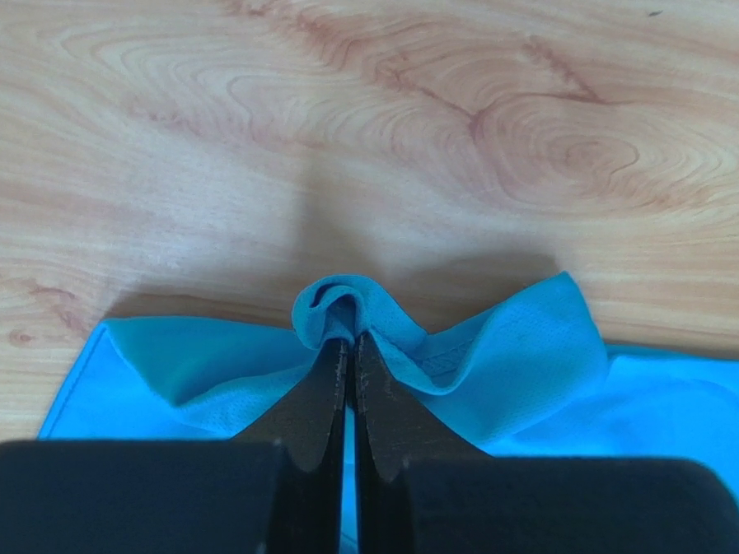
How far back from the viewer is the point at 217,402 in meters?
0.17

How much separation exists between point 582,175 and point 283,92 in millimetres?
108

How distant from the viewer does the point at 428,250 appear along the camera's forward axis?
0.639 ft

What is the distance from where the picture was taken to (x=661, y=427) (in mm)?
228

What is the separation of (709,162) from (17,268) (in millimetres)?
248

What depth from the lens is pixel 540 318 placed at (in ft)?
0.63

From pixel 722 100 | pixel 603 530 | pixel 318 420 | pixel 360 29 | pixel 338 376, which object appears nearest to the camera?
pixel 603 530

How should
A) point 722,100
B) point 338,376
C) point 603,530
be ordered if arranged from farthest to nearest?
point 722,100
point 338,376
point 603,530

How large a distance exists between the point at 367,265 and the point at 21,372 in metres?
0.13

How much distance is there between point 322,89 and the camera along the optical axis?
0.562 feet

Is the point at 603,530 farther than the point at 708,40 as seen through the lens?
No

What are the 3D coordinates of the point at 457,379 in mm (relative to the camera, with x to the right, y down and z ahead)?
(29, 34, 179)

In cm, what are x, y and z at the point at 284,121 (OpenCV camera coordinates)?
(-2.8, -5.1, 17.3)

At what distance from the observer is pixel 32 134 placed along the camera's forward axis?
0.542ft

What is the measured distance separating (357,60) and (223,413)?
0.12 m

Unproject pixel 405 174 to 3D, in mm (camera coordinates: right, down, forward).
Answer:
(12, -35, 184)

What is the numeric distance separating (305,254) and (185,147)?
53 mm

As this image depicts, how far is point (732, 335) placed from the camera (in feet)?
0.73

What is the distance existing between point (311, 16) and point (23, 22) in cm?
8.6

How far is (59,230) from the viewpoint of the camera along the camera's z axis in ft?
0.58

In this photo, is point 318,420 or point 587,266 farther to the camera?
point 587,266

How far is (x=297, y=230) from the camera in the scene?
18.6 cm

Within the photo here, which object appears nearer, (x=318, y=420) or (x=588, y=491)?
(x=588, y=491)
